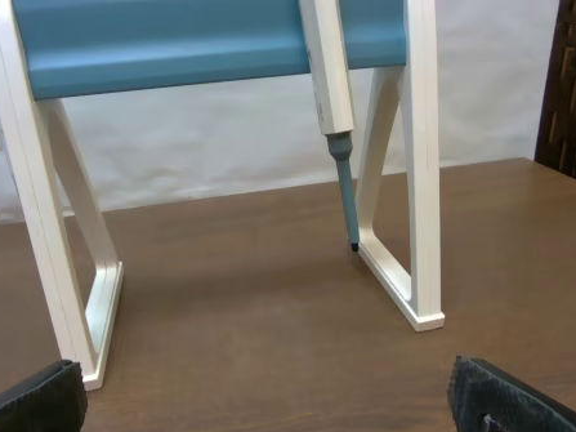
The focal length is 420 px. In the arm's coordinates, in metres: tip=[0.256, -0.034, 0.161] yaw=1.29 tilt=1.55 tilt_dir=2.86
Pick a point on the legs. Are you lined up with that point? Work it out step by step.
Legs: pixel (52, 232)
Spot straight below the gripper: below the picture
Offset right in the picture ≈ -0.158 m
Offset up in the picture ≈ 0.187 m
Picture right, in the arm's axes = (cos(yaw), sin(yaw)) = (cos(1.29), sin(1.29)) = (0.277, 0.961)
Picture up, in the arm's axes = (-sin(yaw), cos(yaw)) = (-0.961, 0.277)
Move = offset right * picture right + offset up * picture up = -0.158 * (0.277, 0.961) + 0.187 * (-0.961, 0.277) = (-0.223, -0.100) m
Target = tip + move = (0.256, -0.034) + (-0.223, -0.100) = (0.033, -0.134) m
Distance to move = sqrt((-0.223)^2 + (-0.100)^2) = 0.244 m
Lined up (within 0.02 m)? 0.244 >= 0.02, so no
